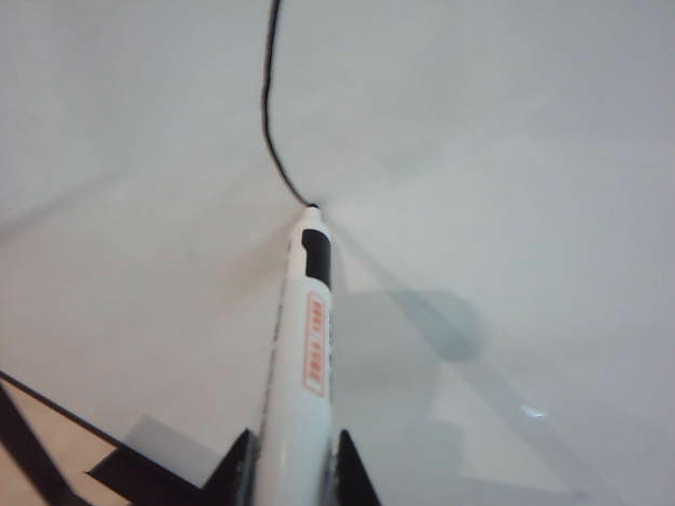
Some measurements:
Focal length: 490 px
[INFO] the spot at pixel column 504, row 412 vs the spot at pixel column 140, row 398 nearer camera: The spot at pixel column 504, row 412
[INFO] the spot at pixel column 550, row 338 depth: 173 mm
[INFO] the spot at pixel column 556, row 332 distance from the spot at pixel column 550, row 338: 3 mm
